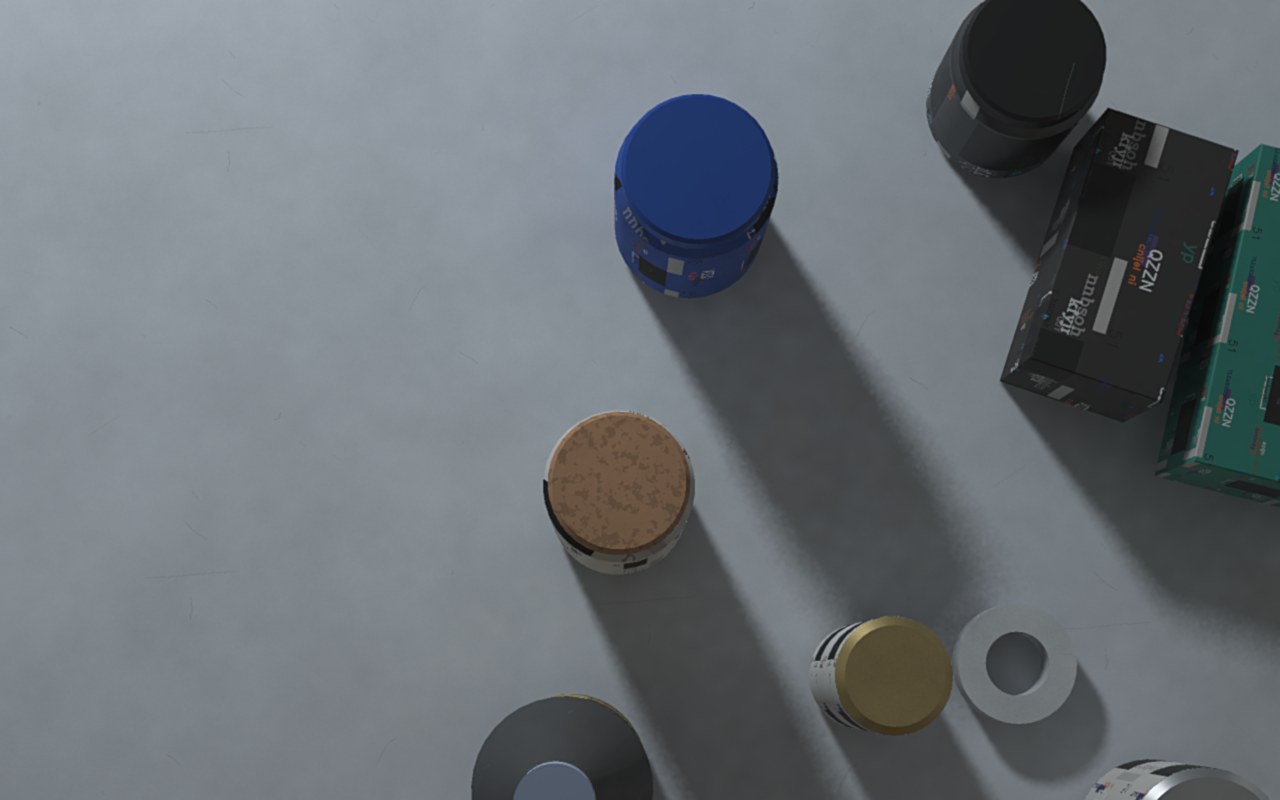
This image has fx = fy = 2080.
(1) which one closer to camera, the can at (882, 676) or the spot at (78, 238)? Tell me briefly.
Solution: The can at (882, 676) sits closer.
(2) Does the jar at (693, 195) lie beyond 50 cm of the camera?
Solution: Yes
(3) Depth estimate for the box at (1119, 266), please. Tell me briefly.
Solution: Looks like 100.9 cm.
(4) Tell me the distance between the camera and the spot at (1263, 328). Tell me briefly.
Solution: Depth: 101.1 cm.
(5) Give the depth of the spot at (1101, 177) relative to the camera. Tell me briefly.
Solution: 101.5 cm, roughly.
(6) What distance is the spot at (1015, 571) from the camera at? Tell me briefly.
Solution: 106.8 cm or so.
(7) Does the spot at (627, 591) sit beyond the 43 cm mark from the camera?
Solution: Yes
(8) how far away is the spot at (472, 461) from the camera in this shot
Tell me briefly.
Solution: Somewhere near 107.2 cm.
